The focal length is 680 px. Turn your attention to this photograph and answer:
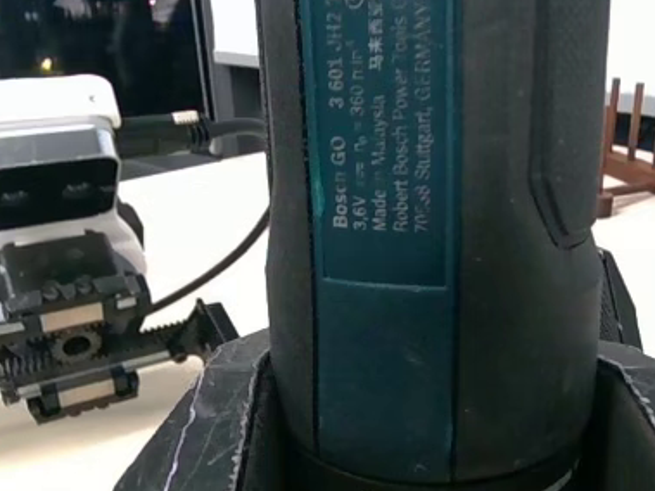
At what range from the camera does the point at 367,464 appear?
0.07m

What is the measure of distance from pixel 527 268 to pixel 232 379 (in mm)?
35

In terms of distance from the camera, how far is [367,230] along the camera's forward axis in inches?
2.53

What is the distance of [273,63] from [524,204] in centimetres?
2.7

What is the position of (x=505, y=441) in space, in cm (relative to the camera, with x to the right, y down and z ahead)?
(1.8, 2.0, 6.7)

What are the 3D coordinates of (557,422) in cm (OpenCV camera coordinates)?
(2.4, 1.8, 6.9)

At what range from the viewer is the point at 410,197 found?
6.2 centimetres

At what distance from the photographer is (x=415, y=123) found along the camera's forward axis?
6.1 cm

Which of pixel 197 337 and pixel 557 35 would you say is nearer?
pixel 557 35

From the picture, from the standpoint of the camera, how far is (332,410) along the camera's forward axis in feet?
0.23

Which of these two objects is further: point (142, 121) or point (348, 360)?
point (142, 121)

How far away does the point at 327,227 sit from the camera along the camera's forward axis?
0.07 meters

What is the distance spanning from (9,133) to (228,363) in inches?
6.01

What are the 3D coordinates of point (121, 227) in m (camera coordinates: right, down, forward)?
(-0.073, -0.006, 0.249)

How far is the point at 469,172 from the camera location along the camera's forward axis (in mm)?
61

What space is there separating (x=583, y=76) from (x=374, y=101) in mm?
20

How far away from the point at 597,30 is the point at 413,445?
4.4 cm

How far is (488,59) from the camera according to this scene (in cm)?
6.0

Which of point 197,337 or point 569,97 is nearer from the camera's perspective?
point 569,97

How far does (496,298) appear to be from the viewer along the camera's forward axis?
6.3 centimetres
